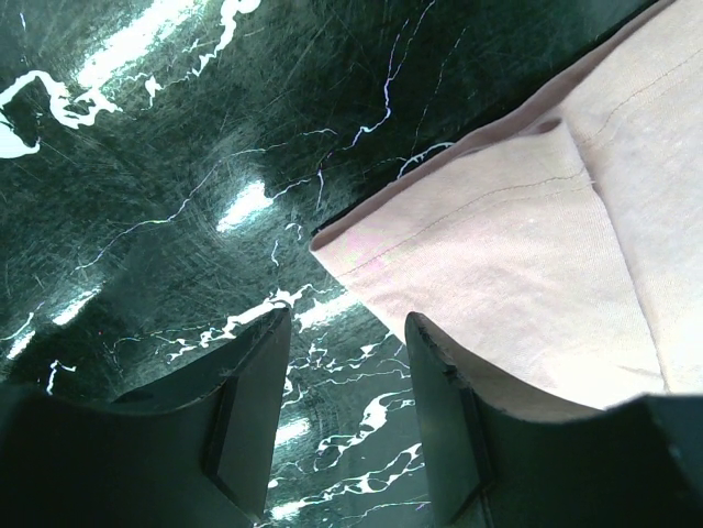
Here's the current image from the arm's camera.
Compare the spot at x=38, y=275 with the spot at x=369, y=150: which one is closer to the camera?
spot at x=369, y=150
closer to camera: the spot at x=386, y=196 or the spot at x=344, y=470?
spot at x=386, y=196
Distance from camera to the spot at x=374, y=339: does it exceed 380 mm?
no
